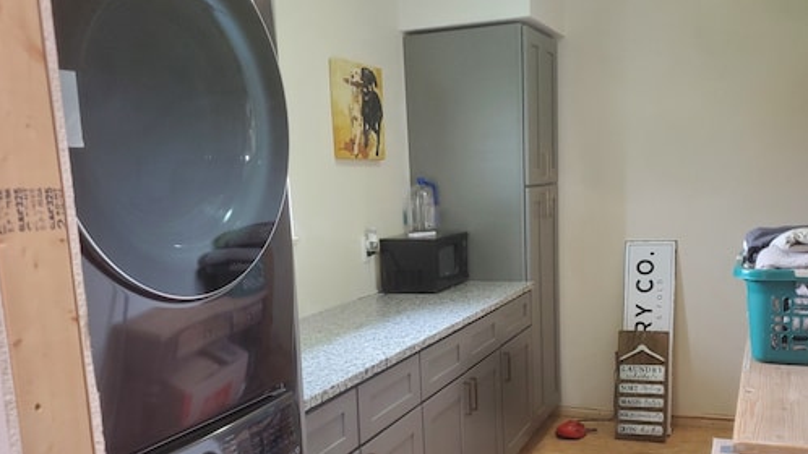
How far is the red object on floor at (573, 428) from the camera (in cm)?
391.1
